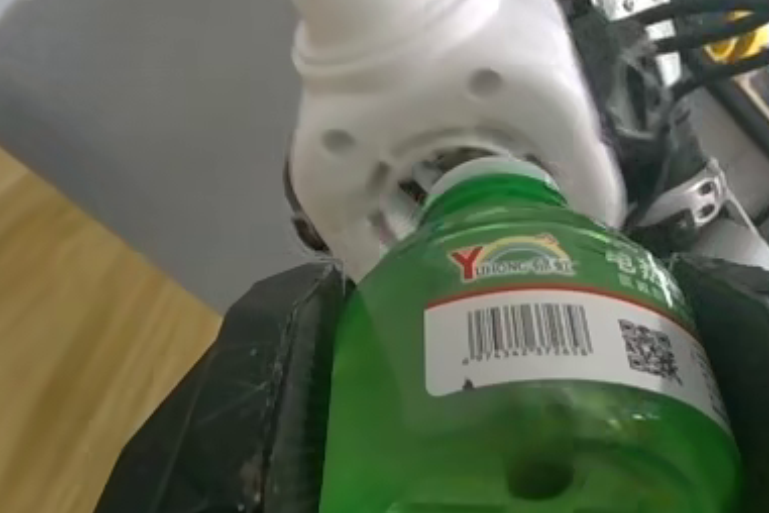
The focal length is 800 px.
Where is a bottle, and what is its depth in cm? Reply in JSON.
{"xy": [531, 463], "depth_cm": 6.7}
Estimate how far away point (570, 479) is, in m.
0.068
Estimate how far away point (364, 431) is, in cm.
7.1
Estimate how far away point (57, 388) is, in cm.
42.3
